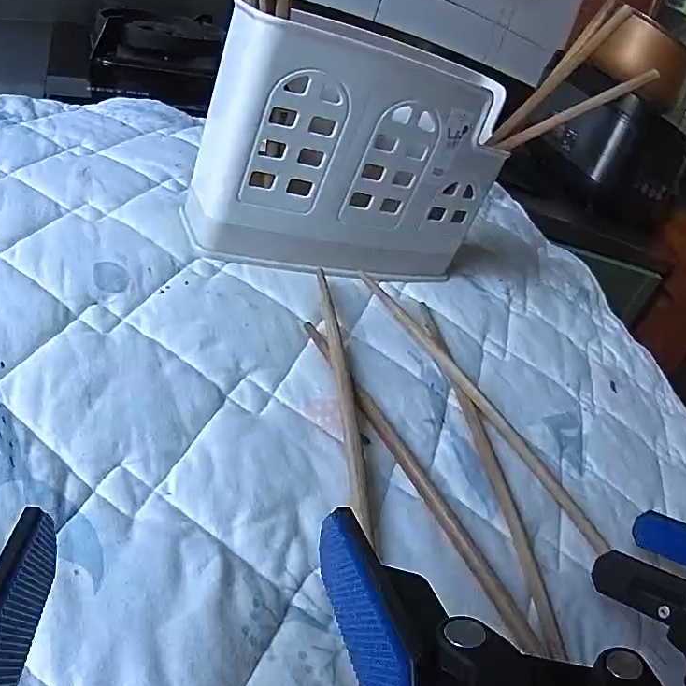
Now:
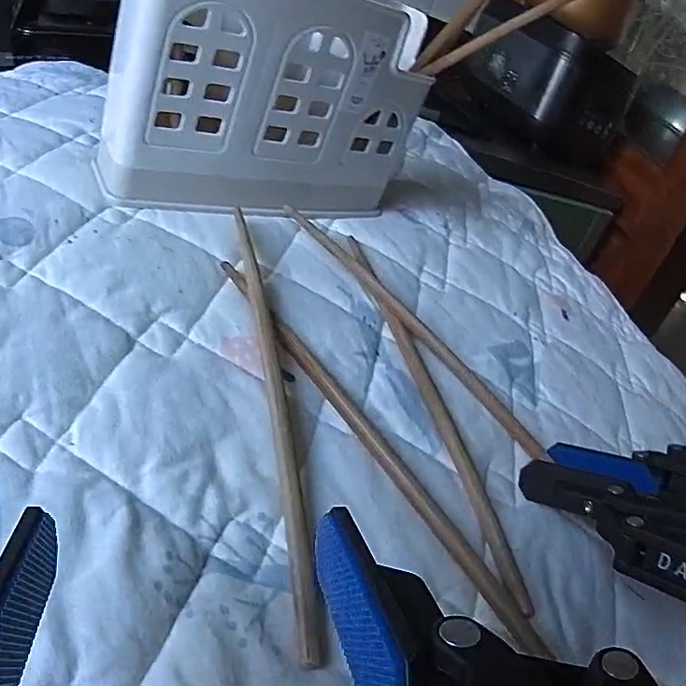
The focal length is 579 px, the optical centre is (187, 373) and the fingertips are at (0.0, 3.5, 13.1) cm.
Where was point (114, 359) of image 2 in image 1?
[207, 413]
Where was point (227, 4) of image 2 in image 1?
[327, 73]
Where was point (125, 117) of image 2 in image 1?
[221, 173]
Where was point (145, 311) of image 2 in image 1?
[234, 368]
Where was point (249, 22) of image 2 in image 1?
[346, 93]
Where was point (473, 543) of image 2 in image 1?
[520, 604]
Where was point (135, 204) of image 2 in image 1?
[223, 257]
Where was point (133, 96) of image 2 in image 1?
[230, 154]
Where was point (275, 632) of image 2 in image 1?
[344, 676]
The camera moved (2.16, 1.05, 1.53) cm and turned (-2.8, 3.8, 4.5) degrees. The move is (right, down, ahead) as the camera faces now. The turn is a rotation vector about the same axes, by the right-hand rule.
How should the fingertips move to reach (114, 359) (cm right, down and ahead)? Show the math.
Same point in image 1: (207, 413)
Lens distortion: small
Without the rotation = (207, 413) rotated by (2.8, -3.8, -4.5) degrees = (171, 384)
Shift in x = 171 − 114 = 57 px
Pixels from centre = 171 − 187 = -16 px
Depth = (focal length × move right − pixels from centre × move ahead) / shift = (579 × 2.16 − (-16) × 1.53) / 57 = (1250.64 − (-24.48)) / 57 = 1275.12 / 57 = 22.4 cm
Right of the camera = (x − centre x) × depth / focal length = (114 − 187) × 22.4 / 579 = -2.8 cm
Down from the camera = (y − centre y) × depth / focal length = (359 − 373) × 22.4 / 579 = -0.5 cm
From the fingertips = (right, down, depth) − fingertips = (-2.8, -0.5, 22.4) − (0.0, 3.5, 13.1) = (-2.8, -4.0, 9.3) cm
Would closing now pinch that exact spot? no
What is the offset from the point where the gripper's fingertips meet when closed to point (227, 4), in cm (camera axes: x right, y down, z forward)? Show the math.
Same point in image 1: (327, 73)
Lens distortion: too large to triangulate
Depth ≈ 23.5 cm
Right of the camera ≈ 1.9 cm
Down from the camera ≈ -17.6 cm
From the fingertips = (right, down, depth) − fingertips = (1.9, -17.6, 23.5) − (0.0, 3.5, 13.1) = (1.9, -21.1, 10.4) cm
Would closing now pinch that exact spot? no
